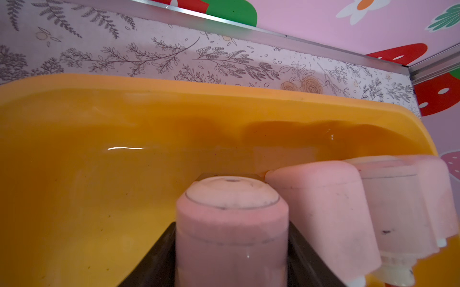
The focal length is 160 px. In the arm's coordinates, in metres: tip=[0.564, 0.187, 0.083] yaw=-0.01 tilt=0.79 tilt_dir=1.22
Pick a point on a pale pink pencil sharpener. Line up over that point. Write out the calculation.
Pale pink pencil sharpener: at (231, 216)
Going straight down, the gripper lands at: (228, 232)
Offset right in the image ≈ -0.011 m
Offset up in the image ≈ 0.015 m
Image right, in the arm's axes = (cos(yaw), sin(yaw)) = (cos(-0.01), sin(-0.01)) = (1.000, -0.010)
Image up, in the arm's axes = (-sin(yaw), cos(yaw)) = (0.010, 1.000)
Move = offset right · image right + offset up · image up = -0.011 · (1.000, -0.010) + 0.015 · (0.010, 1.000) = (-0.011, 0.015) m
Goal = tip + move = (0.564, 0.187) + (-0.011, 0.015) = (0.553, 0.202) m
Length of the move = √((-0.011)² + 0.015²) = 0.019 m
Lined up before moving (within 0.02 m)? 0.019 < 0.02, so yes
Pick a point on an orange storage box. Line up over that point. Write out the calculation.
Orange storage box: at (74, 173)
Going straight down, the gripper lands at: (228, 232)
Offset right in the image ≈ -0.107 m
Offset up in the image ≈ 0.033 m
Image right, in the arm's axes = (cos(yaw), sin(yaw)) = (cos(-0.01), sin(-0.01)) = (1.000, -0.010)
Image up, in the arm's axes = (-sin(yaw), cos(yaw)) = (0.010, 1.000)
Move = offset right · image right + offset up · image up = -0.107 · (1.000, -0.010) + 0.033 · (0.010, 1.000) = (-0.107, 0.034) m
Goal = tip + move = (0.564, 0.187) + (-0.107, 0.034) = (0.457, 0.221) m
Length of the move = √((-0.107)² + 0.034²) = 0.112 m
Lined up before moving (within 0.02 m)? 0.112 ≥ 0.02, so no
